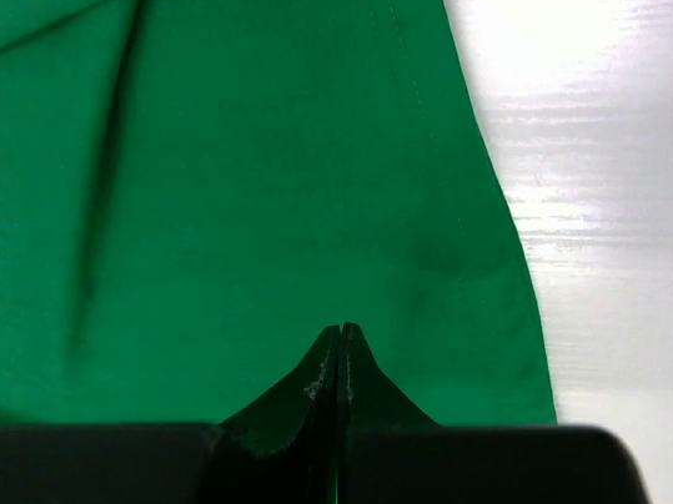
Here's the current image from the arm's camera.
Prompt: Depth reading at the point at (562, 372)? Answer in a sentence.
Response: It's 182 millimetres away.

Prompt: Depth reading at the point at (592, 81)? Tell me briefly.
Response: Maybe 138 millimetres.

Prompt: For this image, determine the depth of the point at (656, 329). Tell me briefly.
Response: Somewhere near 168 millimetres.

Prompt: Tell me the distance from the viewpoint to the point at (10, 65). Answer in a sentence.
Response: It's 161 millimetres away.

